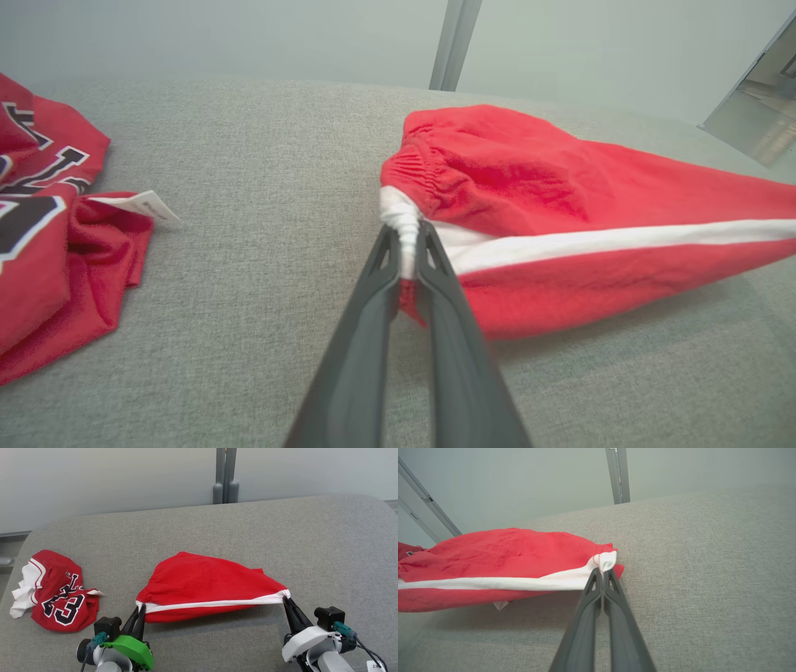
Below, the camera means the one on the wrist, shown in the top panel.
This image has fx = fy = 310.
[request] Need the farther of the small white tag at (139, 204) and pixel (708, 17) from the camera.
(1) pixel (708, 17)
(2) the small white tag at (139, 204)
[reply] 1
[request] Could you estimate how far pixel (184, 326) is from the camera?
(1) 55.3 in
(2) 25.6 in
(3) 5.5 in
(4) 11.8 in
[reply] 3
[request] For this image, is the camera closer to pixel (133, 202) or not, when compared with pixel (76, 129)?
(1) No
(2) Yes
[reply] 2
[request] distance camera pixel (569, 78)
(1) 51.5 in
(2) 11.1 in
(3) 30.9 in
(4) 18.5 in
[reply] 3
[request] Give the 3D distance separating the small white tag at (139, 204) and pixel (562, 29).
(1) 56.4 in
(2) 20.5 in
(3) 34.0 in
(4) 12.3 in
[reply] 3
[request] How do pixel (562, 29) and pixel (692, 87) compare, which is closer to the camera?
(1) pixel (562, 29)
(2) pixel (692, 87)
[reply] 1
